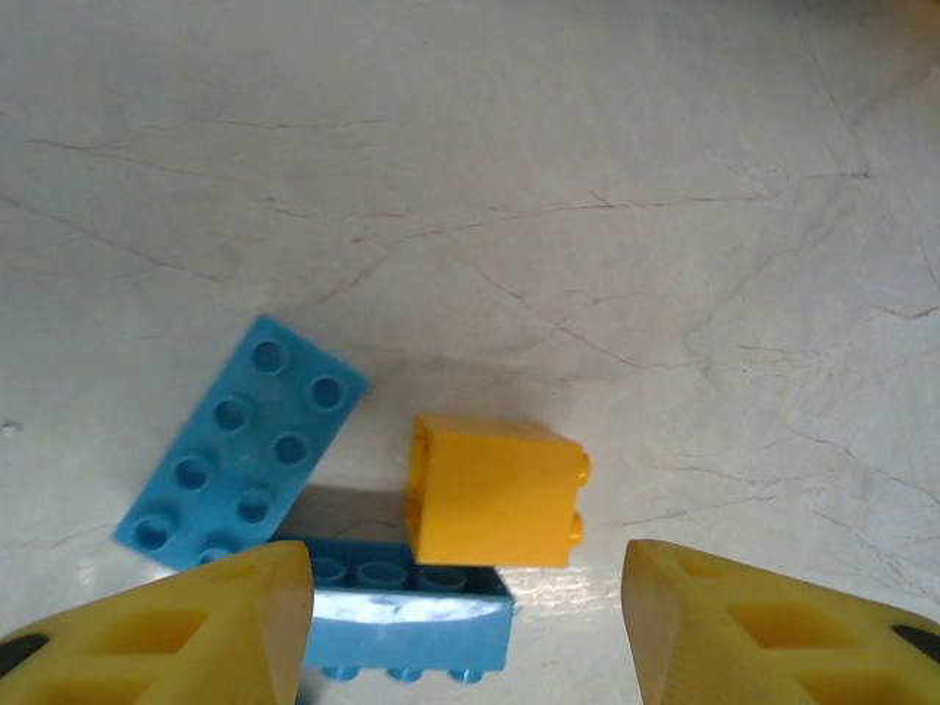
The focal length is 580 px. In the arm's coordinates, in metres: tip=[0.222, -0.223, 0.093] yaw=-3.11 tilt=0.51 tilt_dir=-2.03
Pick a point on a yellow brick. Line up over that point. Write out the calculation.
Yellow brick: pixel (495, 492)
Where the gripper would land: (415, 500)
Error right in the picture ~ 0.019 m
Error up in the picture ~ 0.001 m
Picture right, in the arm's axes = (cos(yaw), sin(yaw)) = (cos(-3.11), sin(-3.11)) = (-1.000, -0.032)
Picture up, in the arm's axes = (-sin(yaw), cos(yaw)) = (0.032, -1.000)
Move = error right * picture right + error up * picture up = 0.019 * (-1.000, -0.032) + 0.001 * (0.032, -1.000) = (-0.019, -0.002) m
Goal = tip + move = (0.222, -0.223) + (-0.019, -0.002) = (0.203, -0.225) m
Distance to move = sqrt((-0.019)**2 + (-0.002)**2) = 0.019 m
Lined up before moving (within 0.02 m)? 0.019 < 0.02, so yes
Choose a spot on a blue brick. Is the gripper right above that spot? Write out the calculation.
Blue brick: pixel (411, 617)
Where the gripper would land: (415, 500)
Error right in the picture ~ -0.001 m
Error up in the picture ~ -0.028 m
Picture right, in the arm's axes = (cos(yaw), sin(yaw)) = (cos(-3.11), sin(-3.11)) = (-1.000, -0.032)
Picture up, in the arm's axes = (-sin(yaw), cos(yaw)) = (0.032, -1.000)
Move = error right * picture right + error up * picture up = -0.001 * (-1.000, -0.032) + (-0.028) * (0.032, -1.000) = (0.000, 0.028) m
Goal = tip + move = (0.222, -0.223) + (0.000, 0.028) = (0.222, -0.195) m
Distance to move = sqrt(0.000**2 + 0.028**2) = 0.028 m
Lined up (within 0.02 m)? 0.028 >= 0.02, so no
